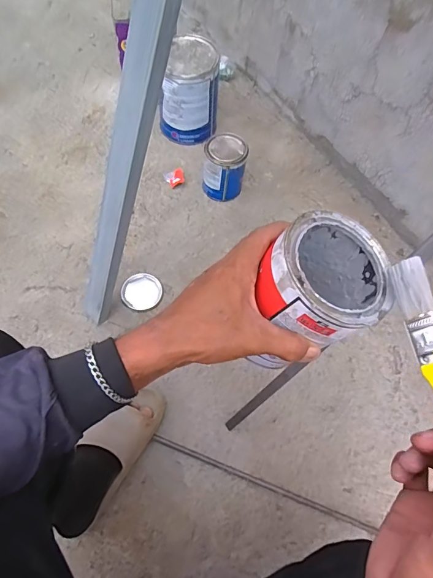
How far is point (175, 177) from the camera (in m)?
1.028
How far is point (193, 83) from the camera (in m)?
0.955
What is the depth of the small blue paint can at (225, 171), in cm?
97.8
